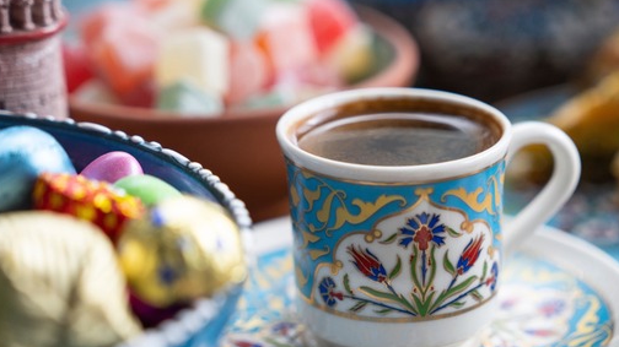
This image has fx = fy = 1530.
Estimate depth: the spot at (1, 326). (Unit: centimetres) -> roughly 32 centimetres
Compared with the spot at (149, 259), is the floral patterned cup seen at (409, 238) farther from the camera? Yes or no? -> yes
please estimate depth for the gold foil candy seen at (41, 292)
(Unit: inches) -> roughly 13 inches
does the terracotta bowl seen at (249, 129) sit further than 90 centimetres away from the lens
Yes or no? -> no
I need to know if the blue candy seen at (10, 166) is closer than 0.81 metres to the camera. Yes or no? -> yes
